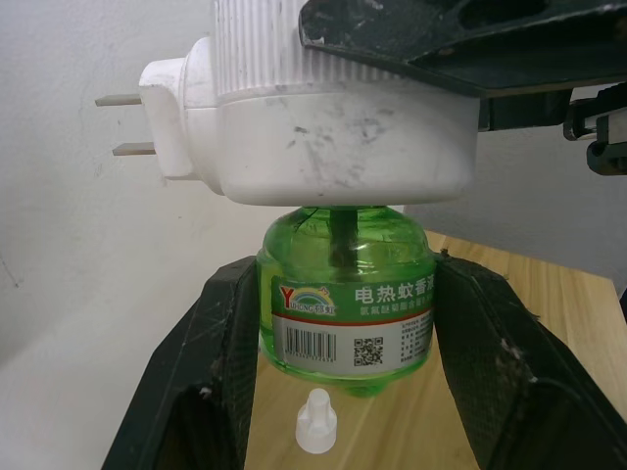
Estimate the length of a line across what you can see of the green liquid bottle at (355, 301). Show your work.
Physical size ≈ 4.0 cm
Opposite edges: (259, 301), (433, 301)
Size in pixels = 433 - 259 = 174 px
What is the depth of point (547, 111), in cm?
12.2
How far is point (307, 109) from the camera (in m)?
0.063
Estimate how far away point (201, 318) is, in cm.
7.0
